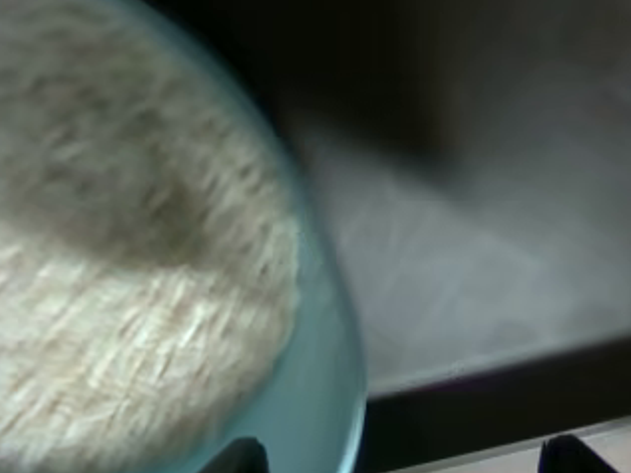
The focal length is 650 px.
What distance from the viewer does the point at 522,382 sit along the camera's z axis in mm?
139

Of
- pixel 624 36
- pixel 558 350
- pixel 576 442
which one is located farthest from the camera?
pixel 558 350

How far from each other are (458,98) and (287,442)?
0.070 m

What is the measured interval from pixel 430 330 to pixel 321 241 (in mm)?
32

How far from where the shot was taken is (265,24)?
0.109 metres

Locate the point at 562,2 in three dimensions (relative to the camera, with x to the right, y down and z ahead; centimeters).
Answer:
(4.1, -3.9, 10.4)

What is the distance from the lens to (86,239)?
0.389 ft

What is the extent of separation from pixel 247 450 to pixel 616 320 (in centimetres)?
8.6

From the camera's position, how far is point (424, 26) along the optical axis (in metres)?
0.107

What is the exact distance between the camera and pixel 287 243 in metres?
0.119

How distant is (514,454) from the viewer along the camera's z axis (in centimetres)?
15.1

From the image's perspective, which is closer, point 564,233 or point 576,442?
point 576,442

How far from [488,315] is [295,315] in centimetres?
4.1

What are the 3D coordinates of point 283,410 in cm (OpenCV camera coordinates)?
(-0.6, 3.3, 12.5)

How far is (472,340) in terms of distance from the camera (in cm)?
13.6

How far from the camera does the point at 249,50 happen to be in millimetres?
111

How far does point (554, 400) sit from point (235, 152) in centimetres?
8.8

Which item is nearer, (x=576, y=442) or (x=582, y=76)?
(x=576, y=442)

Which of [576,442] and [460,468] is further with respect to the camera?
[460,468]

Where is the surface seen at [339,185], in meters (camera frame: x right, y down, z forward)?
(0.005, -0.009, 0.121)

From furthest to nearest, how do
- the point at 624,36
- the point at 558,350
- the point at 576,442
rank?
the point at 558,350, the point at 624,36, the point at 576,442

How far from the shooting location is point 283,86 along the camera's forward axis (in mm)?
113
